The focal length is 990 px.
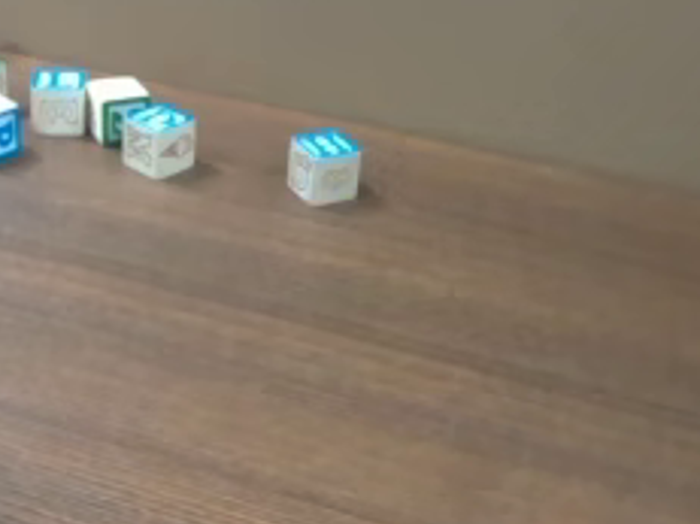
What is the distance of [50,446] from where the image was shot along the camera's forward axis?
14.46 inches

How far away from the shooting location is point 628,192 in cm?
60.3

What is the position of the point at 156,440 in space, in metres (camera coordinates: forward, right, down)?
(0.377, -0.072, 0.066)

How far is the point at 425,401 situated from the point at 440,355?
33 millimetres

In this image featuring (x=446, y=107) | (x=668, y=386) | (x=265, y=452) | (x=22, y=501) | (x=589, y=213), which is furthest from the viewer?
(x=446, y=107)

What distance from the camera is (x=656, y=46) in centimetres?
57.9

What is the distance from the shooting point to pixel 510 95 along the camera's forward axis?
618 millimetres

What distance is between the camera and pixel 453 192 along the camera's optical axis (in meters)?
0.577

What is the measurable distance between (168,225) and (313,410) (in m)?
0.157

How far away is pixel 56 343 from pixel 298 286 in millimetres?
117

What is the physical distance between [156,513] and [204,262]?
165mm

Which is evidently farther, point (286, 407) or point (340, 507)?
point (286, 407)

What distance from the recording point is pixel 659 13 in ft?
1.866

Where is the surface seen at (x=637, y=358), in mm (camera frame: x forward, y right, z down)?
(456, 132, 43)

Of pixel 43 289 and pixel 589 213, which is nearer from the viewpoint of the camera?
pixel 43 289

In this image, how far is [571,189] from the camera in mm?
598

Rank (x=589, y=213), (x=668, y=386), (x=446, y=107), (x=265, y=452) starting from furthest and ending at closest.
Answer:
(x=446, y=107), (x=589, y=213), (x=668, y=386), (x=265, y=452)

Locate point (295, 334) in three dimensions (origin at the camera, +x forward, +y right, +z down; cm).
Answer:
(44.3, -2.4, 3.1)

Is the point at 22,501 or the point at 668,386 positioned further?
the point at 668,386

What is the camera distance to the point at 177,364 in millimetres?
415

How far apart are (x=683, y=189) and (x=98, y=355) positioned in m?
0.382

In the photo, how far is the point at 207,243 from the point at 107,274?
56mm

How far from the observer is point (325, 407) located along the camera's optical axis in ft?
1.321
